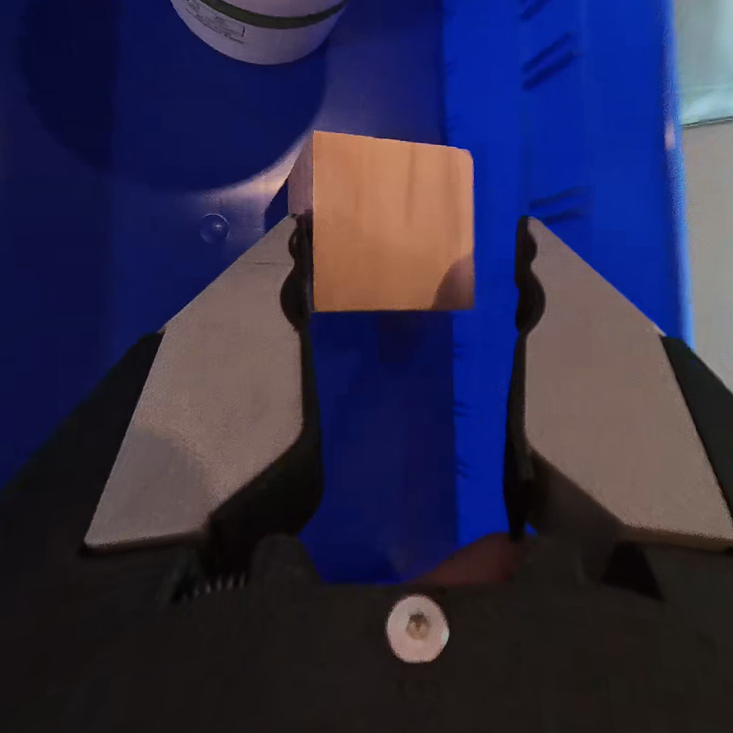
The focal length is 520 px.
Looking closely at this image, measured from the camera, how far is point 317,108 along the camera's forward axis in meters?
0.187

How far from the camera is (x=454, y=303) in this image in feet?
0.507

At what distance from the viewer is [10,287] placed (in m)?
0.171

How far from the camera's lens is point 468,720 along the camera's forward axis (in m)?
0.050

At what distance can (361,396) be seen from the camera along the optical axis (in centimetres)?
20.7

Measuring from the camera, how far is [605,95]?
126 millimetres

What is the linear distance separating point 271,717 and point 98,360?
6.08 inches

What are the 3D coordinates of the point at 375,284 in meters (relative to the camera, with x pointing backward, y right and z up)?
(-0.147, 0.003, 0.025)

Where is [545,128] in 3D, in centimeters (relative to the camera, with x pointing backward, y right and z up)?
(-14.8, 5.7, 7.6)

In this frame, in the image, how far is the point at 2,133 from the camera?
164 millimetres

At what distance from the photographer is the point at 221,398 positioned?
0.084 meters

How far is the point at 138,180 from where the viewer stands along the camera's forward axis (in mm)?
176

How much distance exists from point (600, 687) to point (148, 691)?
1.55 inches

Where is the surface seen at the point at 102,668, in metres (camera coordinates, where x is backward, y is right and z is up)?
(-0.055, -0.023, -0.026)
